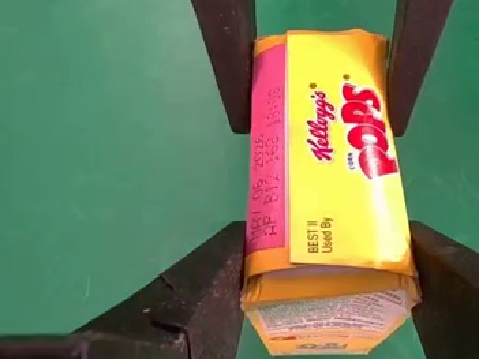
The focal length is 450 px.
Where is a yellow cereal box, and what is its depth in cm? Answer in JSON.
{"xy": [330, 295], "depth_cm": 9.2}
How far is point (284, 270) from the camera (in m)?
0.09
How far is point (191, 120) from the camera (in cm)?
26.3
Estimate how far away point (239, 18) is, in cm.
11.1
